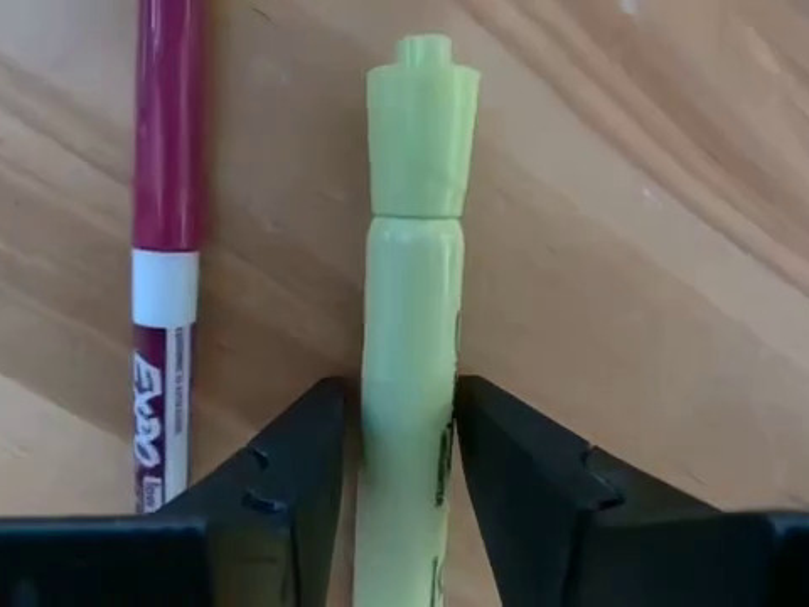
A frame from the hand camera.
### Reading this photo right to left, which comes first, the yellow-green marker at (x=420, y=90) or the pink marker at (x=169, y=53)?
the yellow-green marker

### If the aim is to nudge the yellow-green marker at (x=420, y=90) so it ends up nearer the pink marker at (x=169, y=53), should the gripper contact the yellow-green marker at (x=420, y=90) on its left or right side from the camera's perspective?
right

